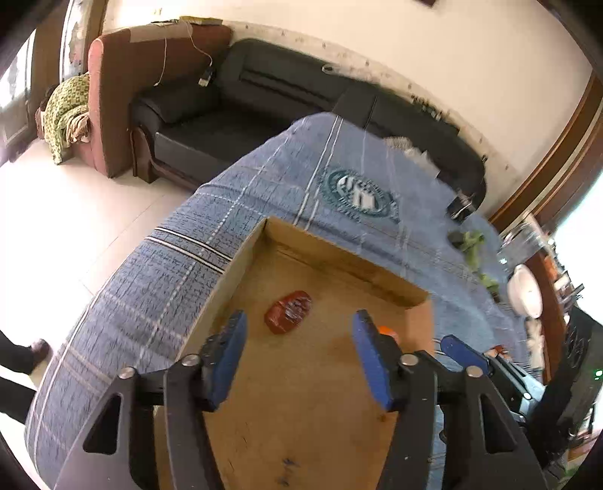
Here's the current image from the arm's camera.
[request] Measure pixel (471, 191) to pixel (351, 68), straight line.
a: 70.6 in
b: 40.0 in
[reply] b
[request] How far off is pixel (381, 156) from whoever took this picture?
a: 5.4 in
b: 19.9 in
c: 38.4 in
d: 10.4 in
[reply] b
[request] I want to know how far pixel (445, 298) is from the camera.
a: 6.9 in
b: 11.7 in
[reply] b
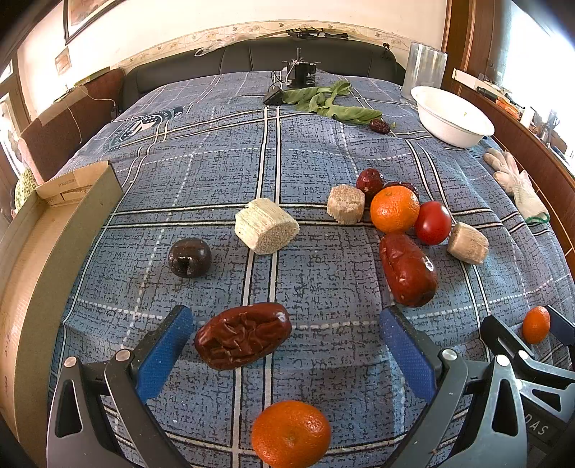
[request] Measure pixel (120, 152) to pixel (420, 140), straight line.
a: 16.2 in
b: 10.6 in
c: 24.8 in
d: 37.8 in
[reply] a
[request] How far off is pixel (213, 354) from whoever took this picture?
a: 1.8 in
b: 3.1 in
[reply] b
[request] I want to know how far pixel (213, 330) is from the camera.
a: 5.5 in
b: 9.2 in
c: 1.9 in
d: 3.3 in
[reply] d
